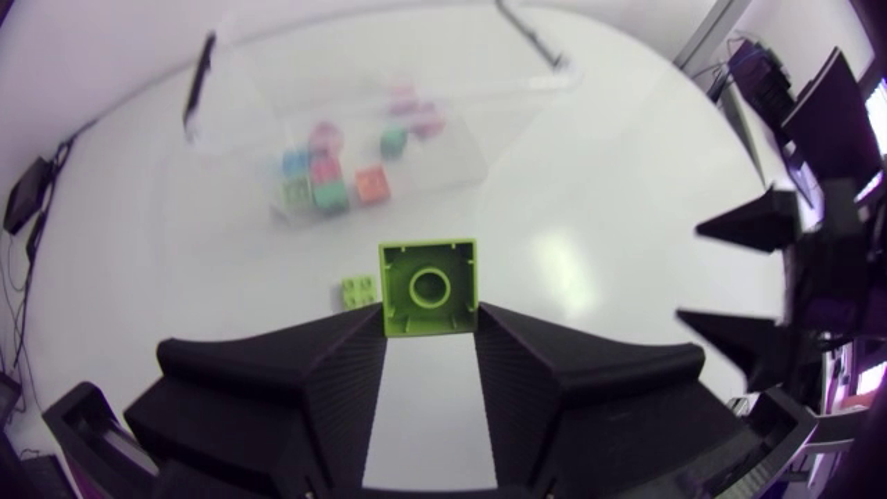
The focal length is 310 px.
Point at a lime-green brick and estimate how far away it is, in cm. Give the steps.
Pixel: (428, 287)
Opposite edges: (382, 290), (476, 285)
Apparent size = sqrt((476 - 382)**2 + (290 - 285)**2) = 94 px
Actual size ~ 3.2 cm
Distance from the camera = focal length * actual size / apparent size = 310 * 3.2 / 94 = 10.6 cm
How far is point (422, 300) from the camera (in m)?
0.104
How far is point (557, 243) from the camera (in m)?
0.333
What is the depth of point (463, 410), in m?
0.257
